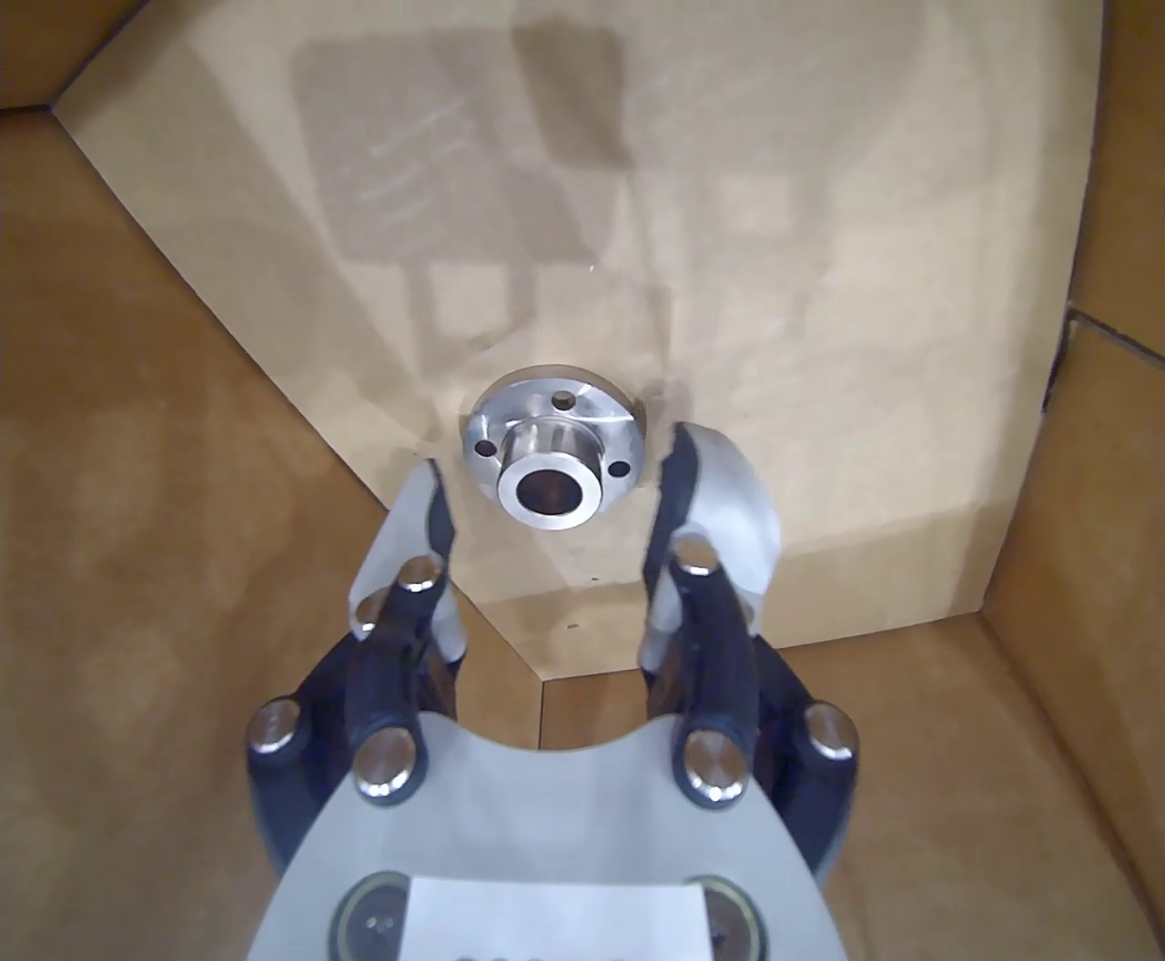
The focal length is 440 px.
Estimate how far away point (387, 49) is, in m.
0.079
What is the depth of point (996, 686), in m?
0.161
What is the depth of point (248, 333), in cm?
12.0
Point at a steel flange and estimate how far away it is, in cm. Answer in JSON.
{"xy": [546, 440], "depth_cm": 12.0}
